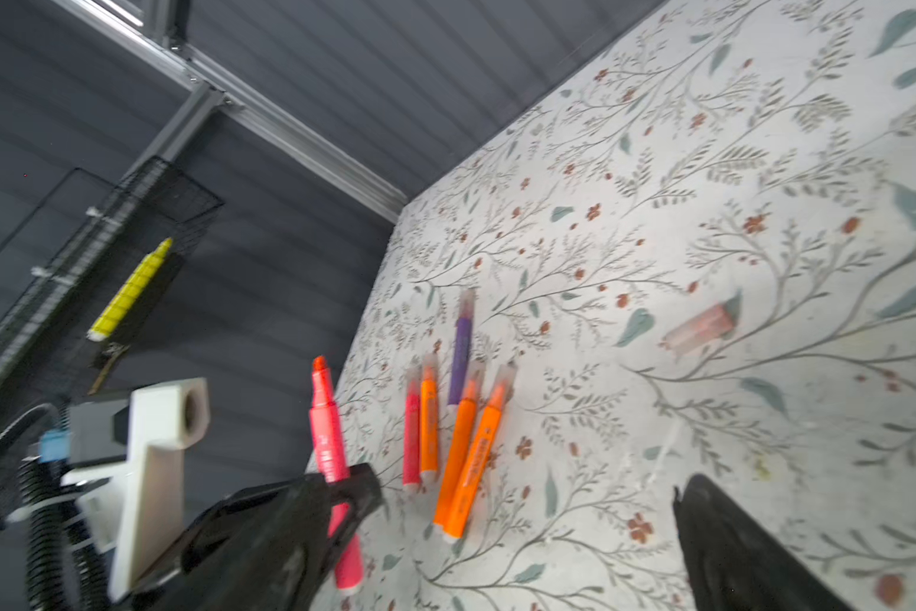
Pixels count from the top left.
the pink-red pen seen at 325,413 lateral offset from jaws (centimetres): left 10.2
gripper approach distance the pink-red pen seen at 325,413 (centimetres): 10.1
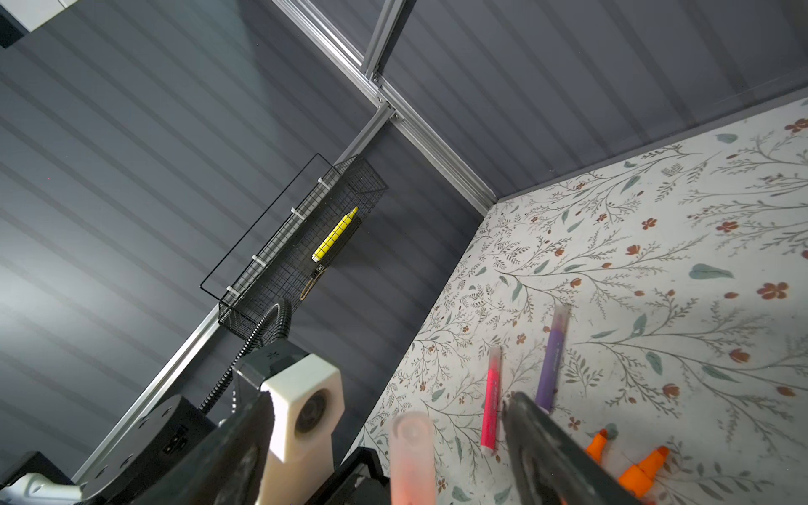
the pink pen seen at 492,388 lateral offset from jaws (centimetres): right 13.3
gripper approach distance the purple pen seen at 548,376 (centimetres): 16.9
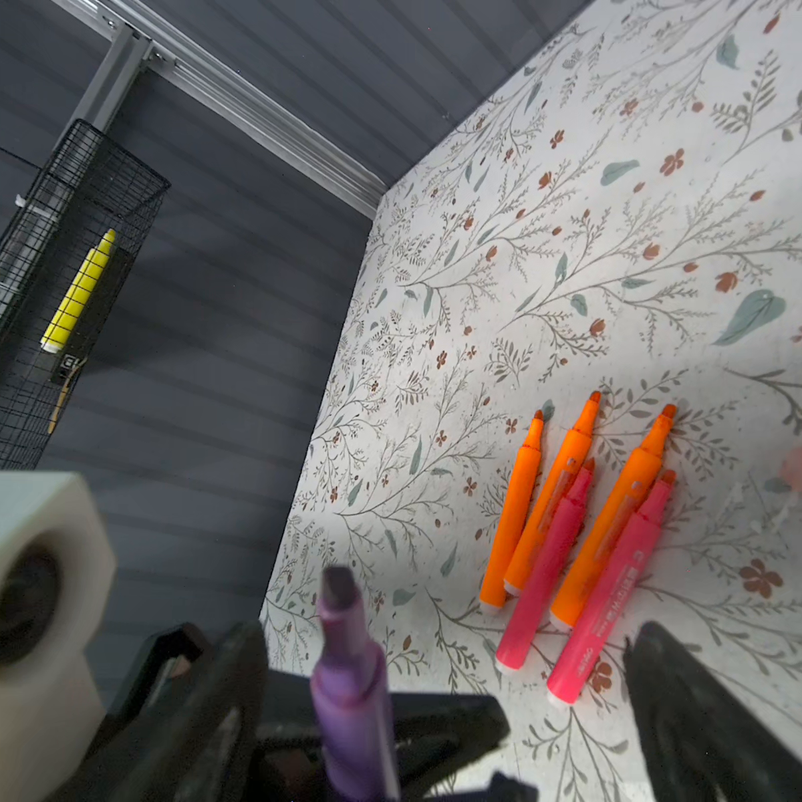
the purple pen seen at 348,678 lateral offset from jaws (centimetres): left 1.7
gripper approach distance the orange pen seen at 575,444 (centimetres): 16.1
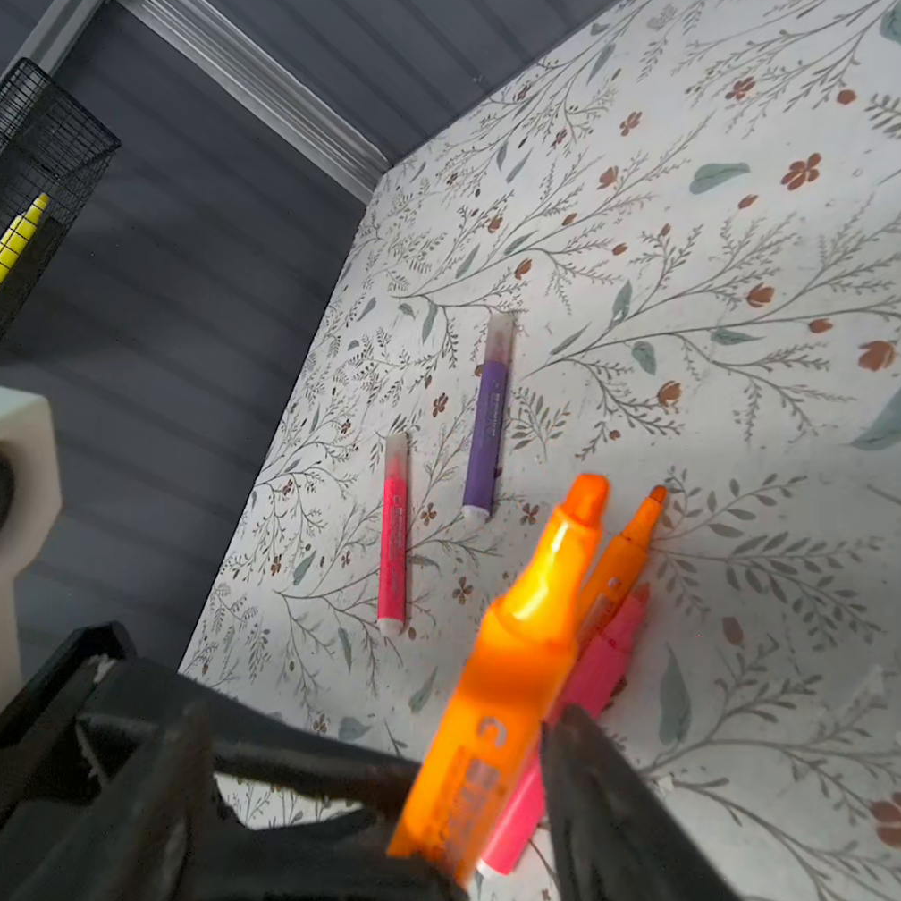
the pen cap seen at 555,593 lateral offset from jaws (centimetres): right 2.5
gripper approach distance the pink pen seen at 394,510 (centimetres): 25.8
